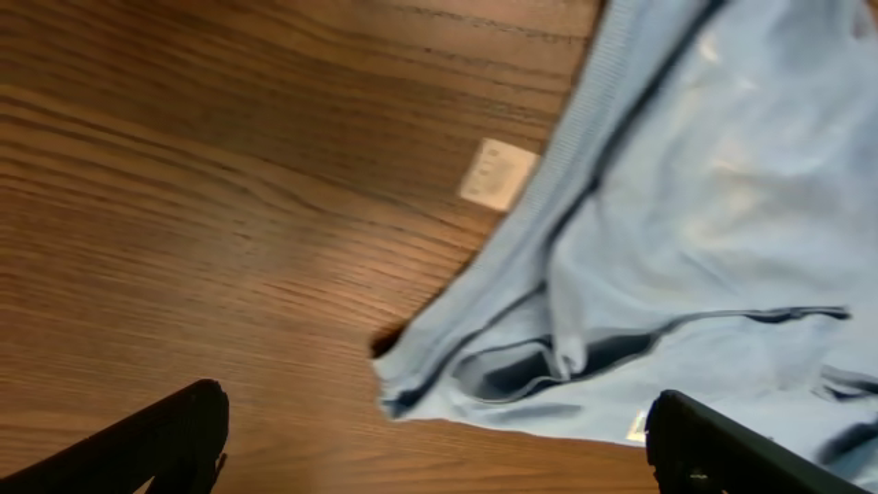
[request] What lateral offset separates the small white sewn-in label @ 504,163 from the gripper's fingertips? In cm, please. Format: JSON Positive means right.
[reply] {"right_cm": 2.6}
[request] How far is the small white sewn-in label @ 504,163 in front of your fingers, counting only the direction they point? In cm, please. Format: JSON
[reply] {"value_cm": 10.2}
